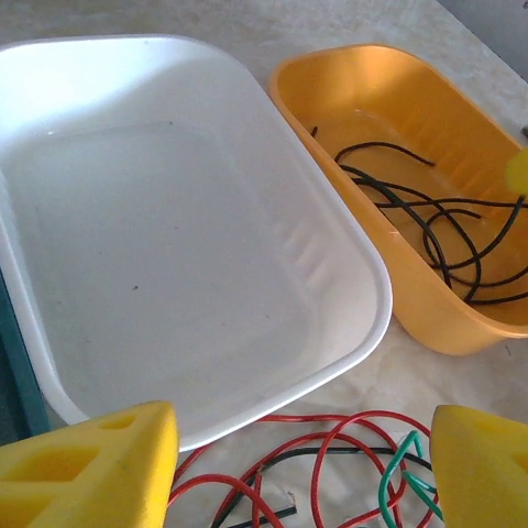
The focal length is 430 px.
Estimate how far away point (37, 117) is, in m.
0.270
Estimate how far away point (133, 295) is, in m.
0.247
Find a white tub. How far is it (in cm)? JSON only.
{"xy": [176, 275], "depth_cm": 26.1}
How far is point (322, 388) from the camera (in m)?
0.251
